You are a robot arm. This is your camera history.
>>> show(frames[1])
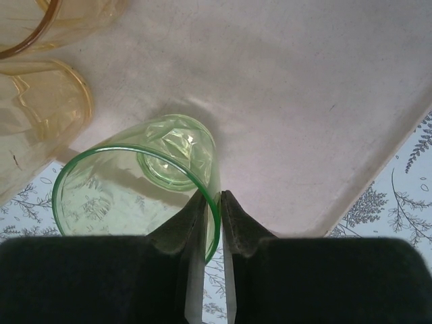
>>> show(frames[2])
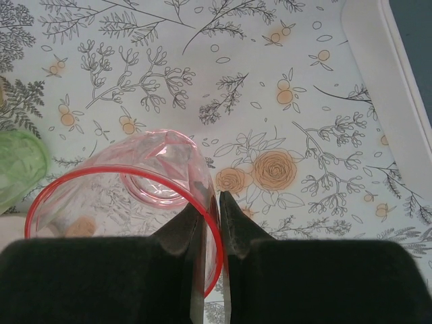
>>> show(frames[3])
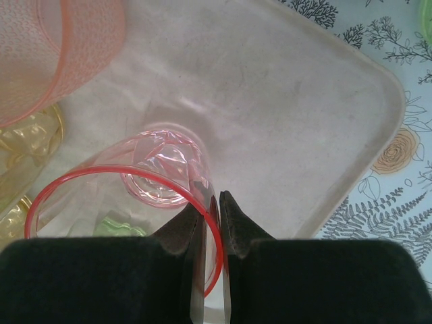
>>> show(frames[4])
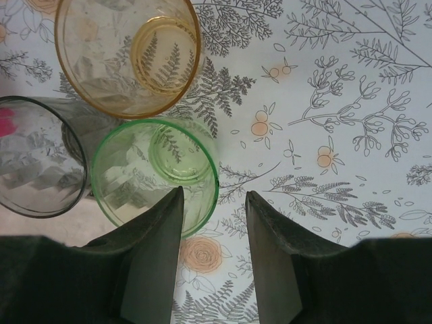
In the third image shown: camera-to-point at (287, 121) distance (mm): 189
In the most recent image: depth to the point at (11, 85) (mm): 221
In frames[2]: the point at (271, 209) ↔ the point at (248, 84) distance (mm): 117
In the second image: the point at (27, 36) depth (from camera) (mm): 221
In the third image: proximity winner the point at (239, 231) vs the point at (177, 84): point at (239, 231)
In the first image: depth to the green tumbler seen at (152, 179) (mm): 211
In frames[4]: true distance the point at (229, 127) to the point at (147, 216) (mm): 127
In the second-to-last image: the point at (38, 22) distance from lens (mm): 158
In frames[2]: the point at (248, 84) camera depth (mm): 218
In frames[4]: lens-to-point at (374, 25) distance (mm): 182
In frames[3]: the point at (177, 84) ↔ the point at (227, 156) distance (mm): 63
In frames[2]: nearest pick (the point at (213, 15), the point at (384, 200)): point at (213, 15)
